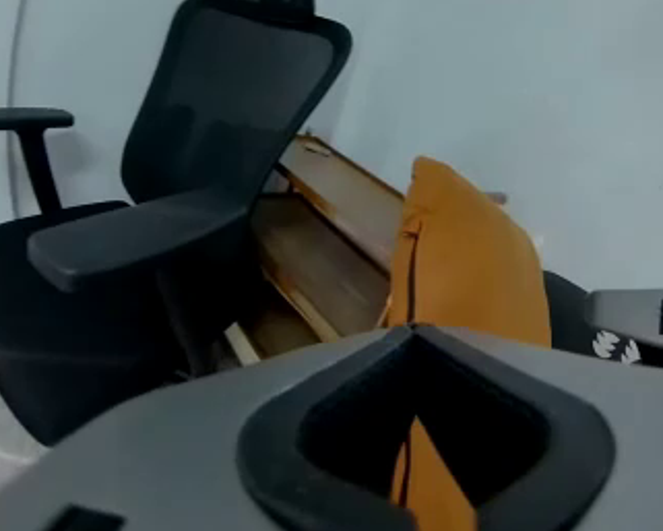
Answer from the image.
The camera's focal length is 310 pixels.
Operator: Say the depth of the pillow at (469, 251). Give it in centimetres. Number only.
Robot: 33.1
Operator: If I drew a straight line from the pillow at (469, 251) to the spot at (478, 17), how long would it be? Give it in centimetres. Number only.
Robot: 66.7
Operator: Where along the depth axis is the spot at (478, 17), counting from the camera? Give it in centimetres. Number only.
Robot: 55.1
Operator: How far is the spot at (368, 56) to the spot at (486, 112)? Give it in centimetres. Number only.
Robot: 47.0
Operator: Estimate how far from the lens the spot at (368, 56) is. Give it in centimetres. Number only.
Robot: 84.9
